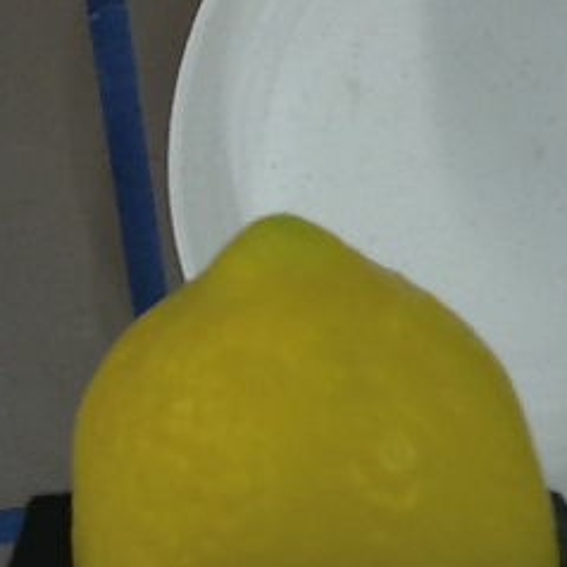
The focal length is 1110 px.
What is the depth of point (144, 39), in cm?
28.5
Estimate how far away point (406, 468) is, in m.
0.129
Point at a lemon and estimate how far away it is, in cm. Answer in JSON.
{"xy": [315, 532], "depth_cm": 12.5}
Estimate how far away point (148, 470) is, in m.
0.133
